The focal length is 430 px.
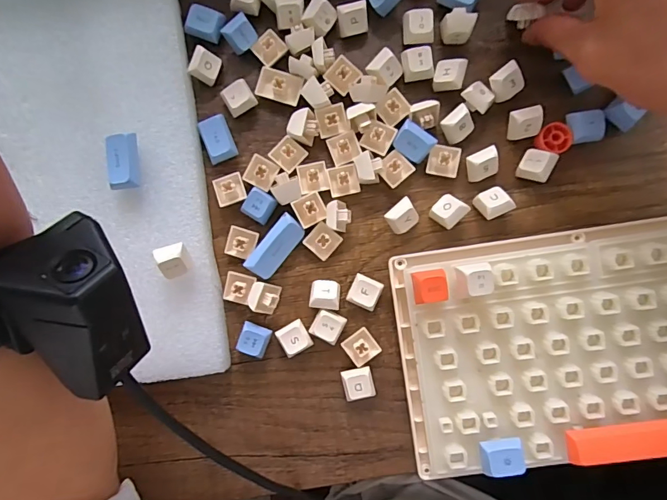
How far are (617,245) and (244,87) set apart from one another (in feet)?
0.769

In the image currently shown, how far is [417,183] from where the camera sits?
0.276 metres

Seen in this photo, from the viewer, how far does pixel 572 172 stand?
0.900ft

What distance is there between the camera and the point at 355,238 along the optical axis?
273 millimetres

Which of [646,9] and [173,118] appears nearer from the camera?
[646,9]

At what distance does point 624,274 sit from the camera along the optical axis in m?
0.251

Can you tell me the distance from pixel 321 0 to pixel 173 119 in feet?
0.375

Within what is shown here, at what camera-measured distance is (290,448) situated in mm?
271

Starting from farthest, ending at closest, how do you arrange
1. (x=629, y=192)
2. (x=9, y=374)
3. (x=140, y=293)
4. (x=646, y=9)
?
1. (x=629, y=192)
2. (x=140, y=293)
3. (x=646, y=9)
4. (x=9, y=374)

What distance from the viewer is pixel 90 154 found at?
254 millimetres

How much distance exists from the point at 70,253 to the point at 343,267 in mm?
174

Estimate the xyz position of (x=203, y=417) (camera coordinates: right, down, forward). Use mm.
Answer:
(-83, 106, 269)

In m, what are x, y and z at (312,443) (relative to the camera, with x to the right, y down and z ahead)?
(-0.013, 0.121, 0.270)

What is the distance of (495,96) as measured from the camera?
0.886 feet

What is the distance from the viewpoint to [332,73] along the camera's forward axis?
0.264 meters

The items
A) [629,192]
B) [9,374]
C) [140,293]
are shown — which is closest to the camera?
[9,374]

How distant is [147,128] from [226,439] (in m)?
0.199

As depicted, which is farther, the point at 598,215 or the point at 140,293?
the point at 598,215

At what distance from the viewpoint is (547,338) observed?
25.3cm

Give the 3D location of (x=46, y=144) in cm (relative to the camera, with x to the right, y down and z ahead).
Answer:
(-17.8, -6.5, 25.6)

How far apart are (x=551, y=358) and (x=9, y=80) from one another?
365 millimetres

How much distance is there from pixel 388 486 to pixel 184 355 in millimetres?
290

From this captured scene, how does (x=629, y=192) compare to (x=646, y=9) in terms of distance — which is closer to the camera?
(x=646, y=9)
